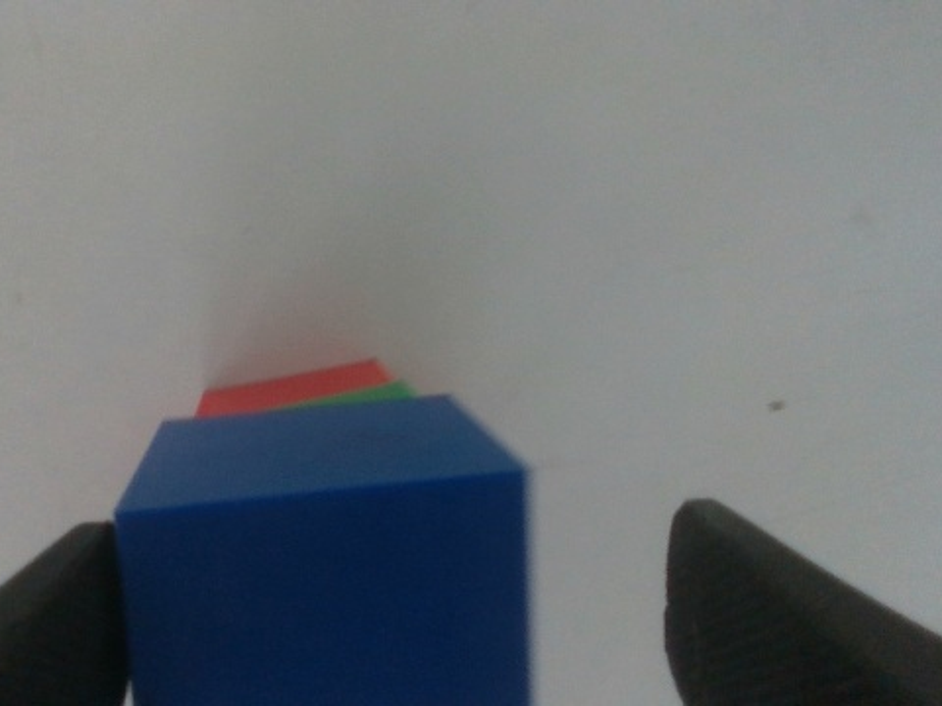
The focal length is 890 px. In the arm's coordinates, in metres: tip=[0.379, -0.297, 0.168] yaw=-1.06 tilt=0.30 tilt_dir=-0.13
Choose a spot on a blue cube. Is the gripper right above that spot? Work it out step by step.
Blue cube: at (328, 559)
Going straight down, the gripper lands at: (396, 567)
Error right in the image ≈ -0.009 m
Error up in the image ≈ 0.002 m
Image right, in the arm's axes = (cos(yaw), sin(yaw)) = (cos(-1.06), sin(-1.06)) = (0.489, -0.872)
Image up, in the arm's axes = (-sin(yaw), cos(yaw)) = (0.872, 0.489)
Move = error right * image right + error up * image up = -0.009 * (0.489, -0.872) + 0.002 * (0.872, 0.489) = (-0.003, 0.009) m
New position = tip + move = (0.379, -0.297) + (-0.003, 0.009) = (0.376, -0.288) m
Distance to move = sqrt((-0.003)^2 + 0.009^2) = 0.009 m
Lined up (within 0.02 m)? 0.009 < 0.02, so yes
